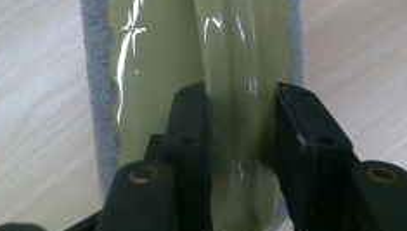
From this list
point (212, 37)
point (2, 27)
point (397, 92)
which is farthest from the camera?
point (397, 92)

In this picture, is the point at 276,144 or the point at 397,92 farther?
the point at 397,92

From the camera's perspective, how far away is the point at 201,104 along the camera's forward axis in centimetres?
9.1

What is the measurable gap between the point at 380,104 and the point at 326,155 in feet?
0.64

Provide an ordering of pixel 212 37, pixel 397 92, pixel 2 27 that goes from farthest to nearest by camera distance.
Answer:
pixel 397 92, pixel 2 27, pixel 212 37

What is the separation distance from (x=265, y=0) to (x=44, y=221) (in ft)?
0.67

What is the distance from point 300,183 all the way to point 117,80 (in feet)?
0.20

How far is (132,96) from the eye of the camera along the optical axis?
0.368 feet

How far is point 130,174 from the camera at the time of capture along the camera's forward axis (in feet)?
0.24

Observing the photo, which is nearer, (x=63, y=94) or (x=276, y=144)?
(x=276, y=144)

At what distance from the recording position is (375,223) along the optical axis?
62 mm

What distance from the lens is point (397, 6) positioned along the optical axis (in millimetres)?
239

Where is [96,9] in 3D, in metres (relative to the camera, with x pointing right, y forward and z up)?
(-0.032, 0.111, 0.032)

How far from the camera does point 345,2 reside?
0.770ft

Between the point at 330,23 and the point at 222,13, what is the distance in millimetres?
163

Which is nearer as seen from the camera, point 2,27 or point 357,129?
point 2,27

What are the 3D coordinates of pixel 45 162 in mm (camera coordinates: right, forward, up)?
(-96, 232, -28)

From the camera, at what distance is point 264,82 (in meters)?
0.10

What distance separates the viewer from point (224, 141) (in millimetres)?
102

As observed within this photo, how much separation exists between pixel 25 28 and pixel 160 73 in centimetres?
14.8

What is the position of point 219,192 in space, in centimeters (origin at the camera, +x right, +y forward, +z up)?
(0.4, 10.6, -2.1)

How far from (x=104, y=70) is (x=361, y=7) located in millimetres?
186

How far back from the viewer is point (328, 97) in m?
0.24
